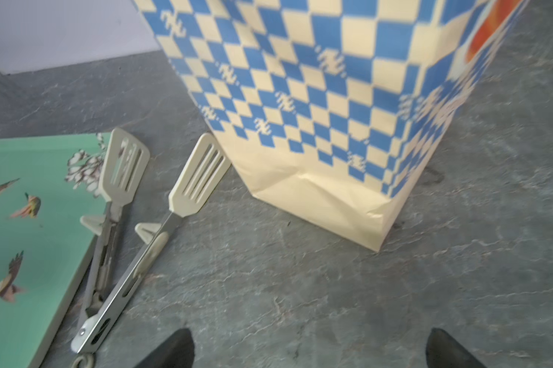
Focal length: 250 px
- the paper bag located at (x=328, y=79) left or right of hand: right
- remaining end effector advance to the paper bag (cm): 5.7
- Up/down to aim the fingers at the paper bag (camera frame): up
